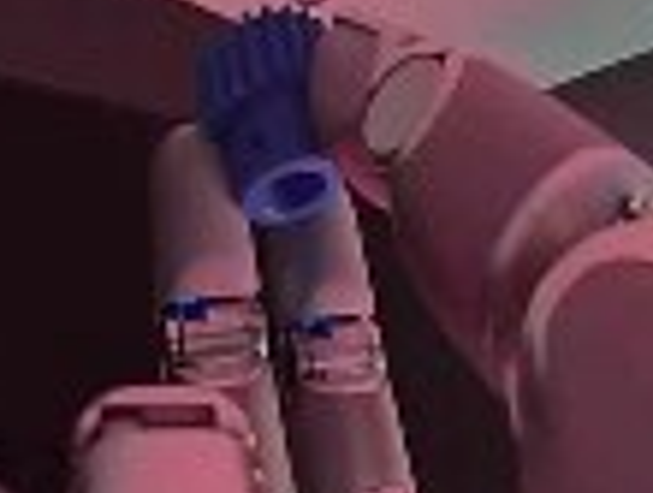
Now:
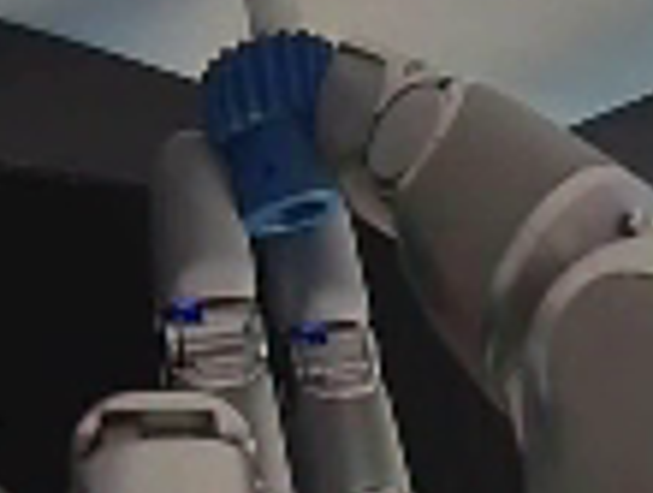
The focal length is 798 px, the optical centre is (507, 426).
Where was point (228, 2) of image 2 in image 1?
out of view
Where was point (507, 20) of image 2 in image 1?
out of view
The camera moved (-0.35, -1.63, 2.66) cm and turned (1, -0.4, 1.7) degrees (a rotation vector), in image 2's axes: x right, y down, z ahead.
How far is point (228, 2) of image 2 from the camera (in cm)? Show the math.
In image 1: out of view, so can't triangulate
Depth ≈ 13.3 cm
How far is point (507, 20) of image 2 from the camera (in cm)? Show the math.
In image 1: out of view, so can't triangulate
Depth ≈ 17.5 cm
